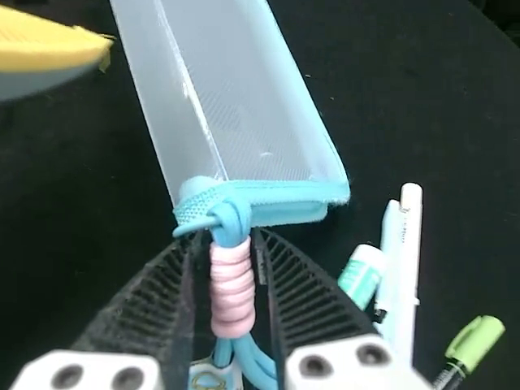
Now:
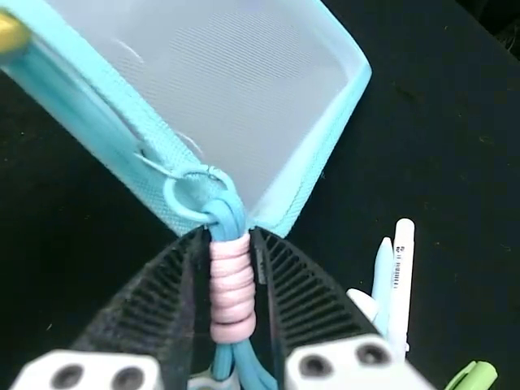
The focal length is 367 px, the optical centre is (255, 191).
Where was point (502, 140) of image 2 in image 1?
[502, 112]
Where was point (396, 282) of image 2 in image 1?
[404, 240]
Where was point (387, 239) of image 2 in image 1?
[394, 201]
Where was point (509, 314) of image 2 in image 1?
[513, 274]
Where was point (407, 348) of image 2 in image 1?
[417, 303]
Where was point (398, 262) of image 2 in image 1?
[405, 222]
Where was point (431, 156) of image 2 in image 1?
[435, 125]
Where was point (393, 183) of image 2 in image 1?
[399, 149]
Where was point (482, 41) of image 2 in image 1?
[480, 22]
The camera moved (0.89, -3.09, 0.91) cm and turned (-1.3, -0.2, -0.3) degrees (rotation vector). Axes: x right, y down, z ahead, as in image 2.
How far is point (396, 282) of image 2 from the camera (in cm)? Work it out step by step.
Same point in image 1: (404, 240)
Lens distortion: small
Corrected for the turn = (404, 240) rotated by (1.3, 0.2, 0.3) degrees = (405, 232)
Parallax in y = 232 - 282 = -50 px
Pixels from centre = 232 - 191 = 41 px
Depth = (focal length × move down - pixels from centre × move ahead) / parallax = (367 × (-3.09) - 41 × 0.91) / (-50) = (-1134.03 - 37.31) / (-50) = -1171.34 / (-50) = 23.4 cm
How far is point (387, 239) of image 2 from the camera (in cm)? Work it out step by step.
Same point in image 1: (394, 201)
Lens distortion: small
Corrected for the turn = (394, 201) rotated by (1.3, 0.2, 0.3) degrees = (395, 193)
Parallax in y = 193 - 239 = -46 px
Pixels from centre = 193 - 191 = 2 px
Depth = (focal length × move down - pixels from centre × move ahead) / parallax = (367 × (-3.09) - 2 × 0.91) / (-46) = (-1134.03 - 1.82) / (-46) = -1135.85 / (-46) = 24.7 cm
